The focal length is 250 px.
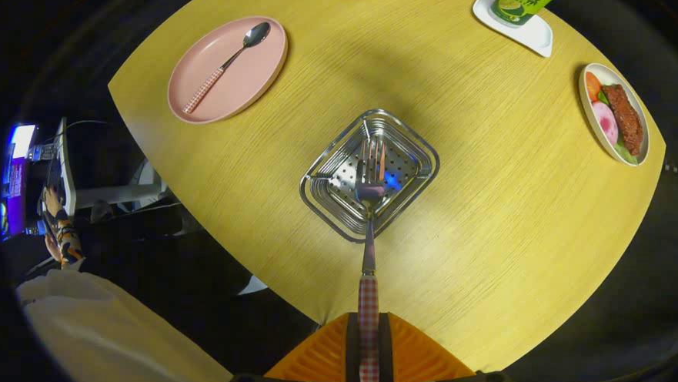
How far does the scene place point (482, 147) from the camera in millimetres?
262

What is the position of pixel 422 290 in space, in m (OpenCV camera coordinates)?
(0.099, 0.138, 0.271)

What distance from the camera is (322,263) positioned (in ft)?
0.956

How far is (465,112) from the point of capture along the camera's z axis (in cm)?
26.4

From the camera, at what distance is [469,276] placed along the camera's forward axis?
26.3 centimetres

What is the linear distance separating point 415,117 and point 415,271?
0.683 feet

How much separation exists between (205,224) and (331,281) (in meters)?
0.198

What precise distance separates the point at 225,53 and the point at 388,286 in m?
0.444

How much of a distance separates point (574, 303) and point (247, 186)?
0.542m

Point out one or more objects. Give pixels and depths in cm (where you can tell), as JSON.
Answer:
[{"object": "wire cutlery holder", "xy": [335, 198]}, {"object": "yellow bench", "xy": [489, 185], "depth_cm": 26.1}, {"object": "pink plate", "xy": [258, 82], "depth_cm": 29.3}, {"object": "matching spoon", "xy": [228, 64], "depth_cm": 30.1}, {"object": "fork", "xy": [369, 239]}]

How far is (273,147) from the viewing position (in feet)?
0.981

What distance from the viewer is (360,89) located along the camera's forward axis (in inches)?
11.11

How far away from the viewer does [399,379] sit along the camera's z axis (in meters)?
0.065

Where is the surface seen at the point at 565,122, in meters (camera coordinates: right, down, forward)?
(0.305, -0.126, 0.233)

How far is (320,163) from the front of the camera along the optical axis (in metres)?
0.279
